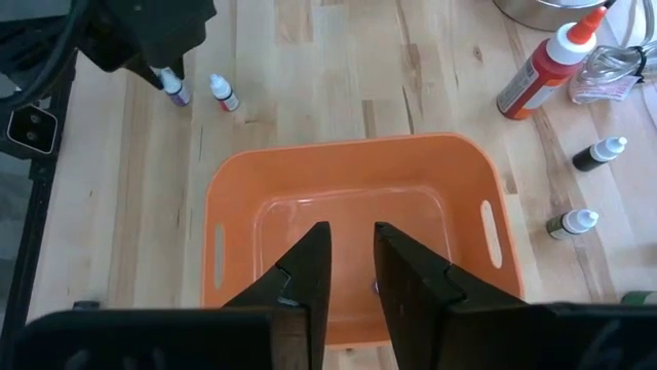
To reach the orange-red bottle, the orange tray near (416, 183) would have to move horizontally in the image, toward the right.
Looking at the image, the orange-red bottle is positioned relative to the orange tray near (416, 183) in this vertical direction: up.
